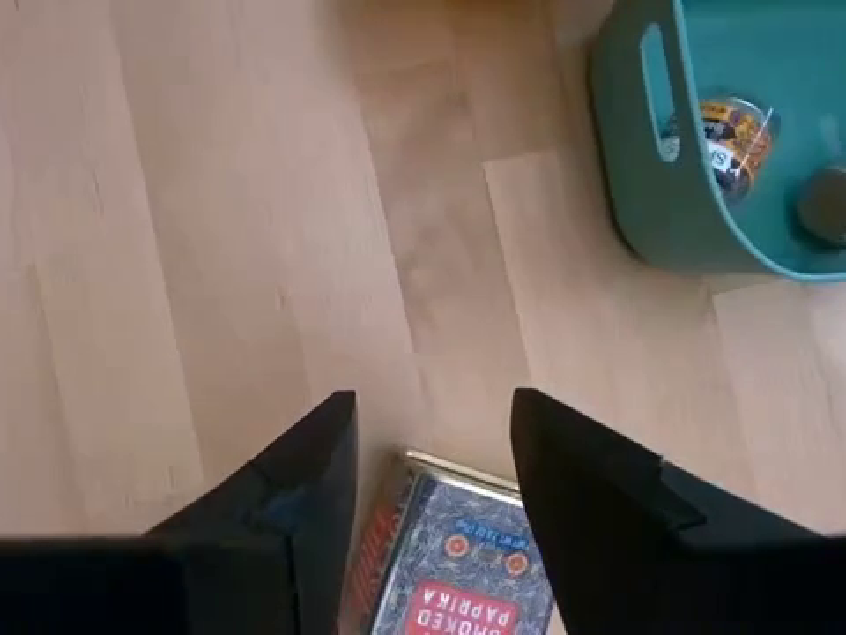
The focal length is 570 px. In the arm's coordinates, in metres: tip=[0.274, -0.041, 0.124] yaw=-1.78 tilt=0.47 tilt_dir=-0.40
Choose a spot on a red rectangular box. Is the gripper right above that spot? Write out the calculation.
Red rectangular box: pixel (457, 570)
Going straight down, the gripper lands at: (375, 393)
Offset right in the picture: about 0.024 m
Offset up in the picture: about -0.057 m
Picture right, in the arm's axes = (cos(yaw), sin(yaw)) = (cos(-1.78), sin(-1.78)) = (-0.208, -0.978)
Picture up, in the arm's axes = (-sin(yaw), cos(yaw)) = (0.978, -0.208)
Move = offset right * picture right + offset up * picture up = 0.024 * (-0.208, -0.978) + (-0.057) * (0.978, -0.208) = (-0.061, -0.012) m
New position = tip + move = (0.274, -0.041) + (-0.061, -0.012) = (0.213, -0.053) m
Length of the move = sqrt((-0.061)^2 + (-0.012)^2) = 0.062 m
Lined up (within 0.02 m)? 0.062 >= 0.02, so no
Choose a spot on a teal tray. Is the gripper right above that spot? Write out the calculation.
Teal tray: pixel (653, 177)
Going straight down, the gripper lands at: (375, 393)
Offset right in the picture: about 0.099 m
Offset up in the picture: about 0.082 m
Picture right, in the arm's axes = (cos(yaw), sin(yaw)) = (cos(-1.78), sin(-1.78)) = (-0.208, -0.978)
Picture up, in the arm's axes = (-sin(yaw), cos(yaw)) = (0.978, -0.208)
Move = offset right * picture right + offset up * picture up = 0.099 * (-0.208, -0.978) + 0.082 * (0.978, -0.208) = (0.060, -0.114) m
New position = tip + move = (0.274, -0.041) + (0.060, -0.114) = (0.334, -0.155) m
Length of the move = sqrt(0.060^2 + (-0.114)^2) = 0.129 m
Lined up (within 0.02 m)? 0.129 >= 0.02, so no
